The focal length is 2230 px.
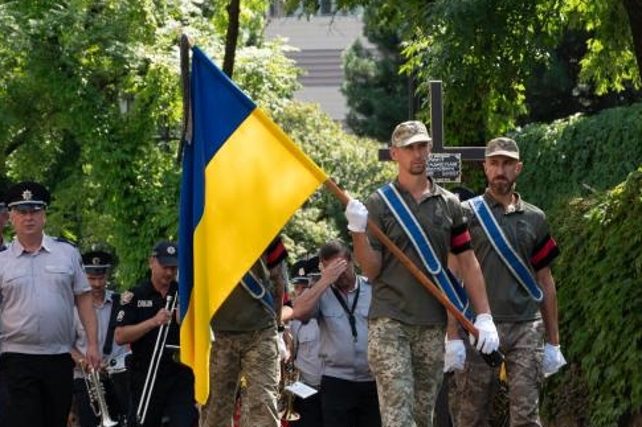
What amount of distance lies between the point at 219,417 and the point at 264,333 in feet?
1.72

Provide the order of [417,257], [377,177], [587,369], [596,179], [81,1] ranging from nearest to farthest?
1. [417,257]
2. [587,369]
3. [596,179]
4. [81,1]
5. [377,177]

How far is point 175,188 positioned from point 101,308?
14.2 meters

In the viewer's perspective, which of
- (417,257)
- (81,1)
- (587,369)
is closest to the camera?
(417,257)

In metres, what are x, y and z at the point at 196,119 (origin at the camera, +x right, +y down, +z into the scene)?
(-0.69, -0.52, 12.45)

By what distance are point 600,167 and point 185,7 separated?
34.0 feet

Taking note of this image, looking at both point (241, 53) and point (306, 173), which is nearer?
point (306, 173)

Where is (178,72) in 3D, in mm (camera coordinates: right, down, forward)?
(-1896, -1878, 29631)

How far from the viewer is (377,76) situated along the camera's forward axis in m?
50.5

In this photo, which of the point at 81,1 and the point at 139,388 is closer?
the point at 139,388

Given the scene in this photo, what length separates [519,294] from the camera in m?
12.3

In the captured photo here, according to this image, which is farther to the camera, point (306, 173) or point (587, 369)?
point (587, 369)

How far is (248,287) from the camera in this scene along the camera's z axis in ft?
39.6

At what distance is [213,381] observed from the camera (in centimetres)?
1216

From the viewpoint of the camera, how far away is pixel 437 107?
1795 centimetres

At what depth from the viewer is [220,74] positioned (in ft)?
40.8

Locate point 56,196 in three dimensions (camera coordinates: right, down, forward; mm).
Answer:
(-3909, -254, 32972)

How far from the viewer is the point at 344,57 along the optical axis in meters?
52.2

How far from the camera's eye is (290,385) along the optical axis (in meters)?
16.4

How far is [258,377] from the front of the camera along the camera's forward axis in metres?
12.0

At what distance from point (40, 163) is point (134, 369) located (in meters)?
17.9

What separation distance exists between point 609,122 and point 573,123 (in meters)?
0.78

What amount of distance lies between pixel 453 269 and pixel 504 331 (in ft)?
2.47
